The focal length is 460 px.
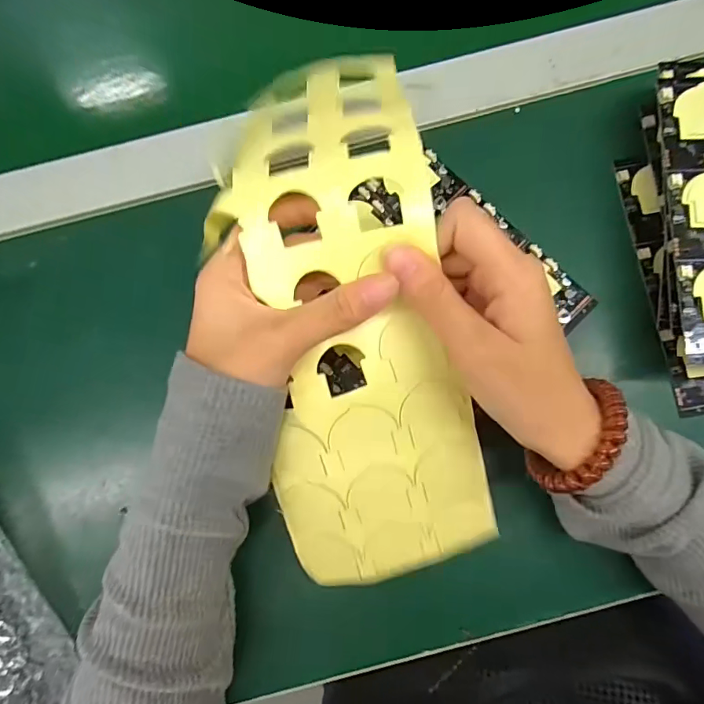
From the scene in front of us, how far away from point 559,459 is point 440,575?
177 mm

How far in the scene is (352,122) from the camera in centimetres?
21.1

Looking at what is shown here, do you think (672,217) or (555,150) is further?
(555,150)

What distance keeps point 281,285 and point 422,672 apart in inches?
10.53

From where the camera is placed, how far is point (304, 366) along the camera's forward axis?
0.684 feet

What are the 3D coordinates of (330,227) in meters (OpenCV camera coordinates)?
(-0.009, -0.053, 0.194)

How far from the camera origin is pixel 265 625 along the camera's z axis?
0.302 m

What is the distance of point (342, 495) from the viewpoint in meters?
0.227

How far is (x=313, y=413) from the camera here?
211mm

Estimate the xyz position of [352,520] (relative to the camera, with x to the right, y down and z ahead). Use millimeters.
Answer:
(0, 85, 233)

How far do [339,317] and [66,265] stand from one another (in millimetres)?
253

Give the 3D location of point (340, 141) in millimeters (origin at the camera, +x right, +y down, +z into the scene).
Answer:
(-5, -93, 203)

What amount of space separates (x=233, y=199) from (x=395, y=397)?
11.4 cm

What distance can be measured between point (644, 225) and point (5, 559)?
412 mm

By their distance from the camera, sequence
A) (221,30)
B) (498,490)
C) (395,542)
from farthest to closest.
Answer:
(221,30)
(498,490)
(395,542)

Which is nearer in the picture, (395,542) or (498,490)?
(395,542)

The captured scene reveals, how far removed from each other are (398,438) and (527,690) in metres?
0.190

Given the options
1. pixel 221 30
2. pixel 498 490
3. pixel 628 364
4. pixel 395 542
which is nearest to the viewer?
pixel 395 542

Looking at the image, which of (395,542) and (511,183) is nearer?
(395,542)

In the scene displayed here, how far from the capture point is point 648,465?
19.5cm

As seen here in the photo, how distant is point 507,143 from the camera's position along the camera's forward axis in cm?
36.0

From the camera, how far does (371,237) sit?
193 mm

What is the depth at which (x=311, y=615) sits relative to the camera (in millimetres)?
315
